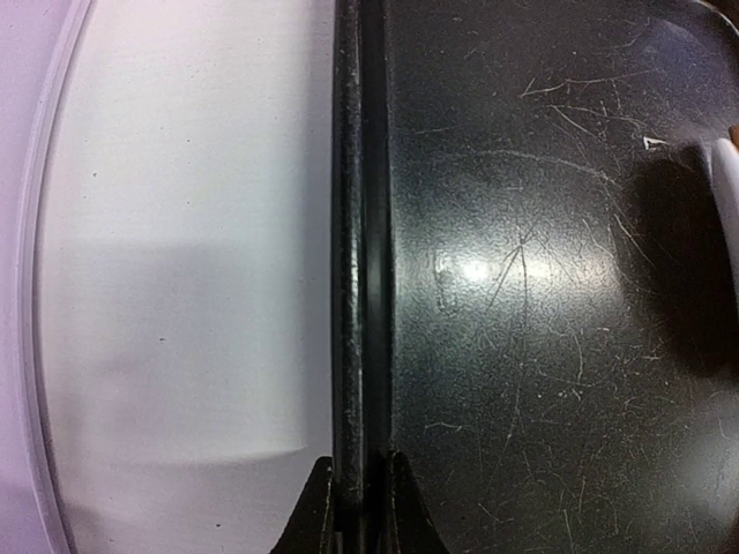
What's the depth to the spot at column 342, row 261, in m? 0.091 m
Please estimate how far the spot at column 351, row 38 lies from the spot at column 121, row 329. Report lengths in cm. 10.5 cm
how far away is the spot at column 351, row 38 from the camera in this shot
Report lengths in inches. 3.7 in
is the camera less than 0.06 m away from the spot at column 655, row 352 Nope
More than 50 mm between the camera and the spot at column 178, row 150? Yep
